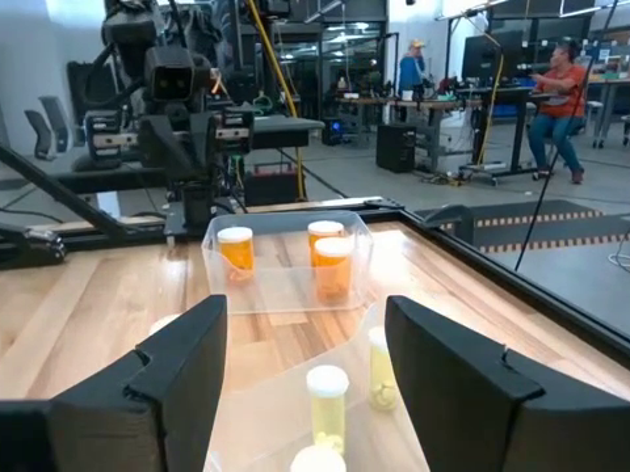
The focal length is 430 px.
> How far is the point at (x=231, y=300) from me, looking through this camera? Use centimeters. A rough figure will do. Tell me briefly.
The point at (x=231, y=300) appears at a camera distance of 49cm.
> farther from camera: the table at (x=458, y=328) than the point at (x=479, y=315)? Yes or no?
no
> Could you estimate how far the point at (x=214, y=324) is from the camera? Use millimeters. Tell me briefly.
Looking through the camera, the point at (x=214, y=324) is about 87mm away.
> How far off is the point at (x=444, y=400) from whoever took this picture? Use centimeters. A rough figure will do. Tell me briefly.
The point at (x=444, y=400) has a depth from the camera of 8cm.
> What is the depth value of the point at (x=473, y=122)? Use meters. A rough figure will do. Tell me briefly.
The point at (x=473, y=122) sits 4.94m from the camera.
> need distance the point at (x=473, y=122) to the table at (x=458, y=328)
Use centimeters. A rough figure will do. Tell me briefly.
Straight-line distance, the point at (x=473, y=122) to the table at (x=458, y=328): 531cm.
